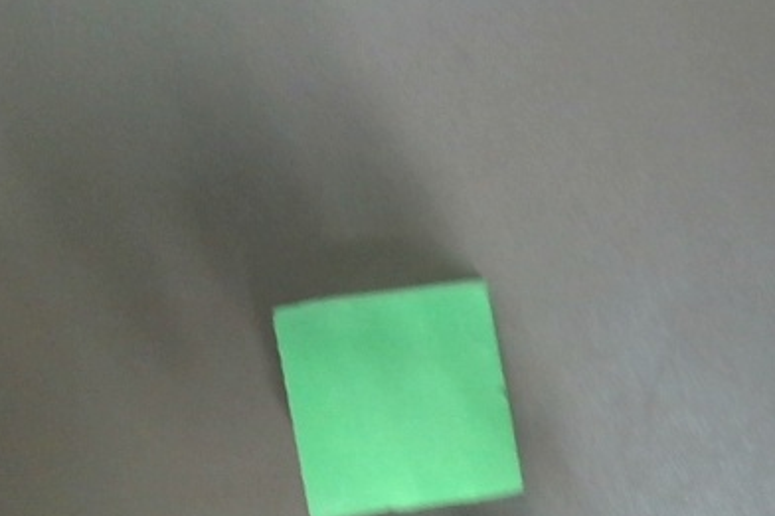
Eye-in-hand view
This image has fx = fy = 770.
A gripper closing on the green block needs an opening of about 58 millimeters.
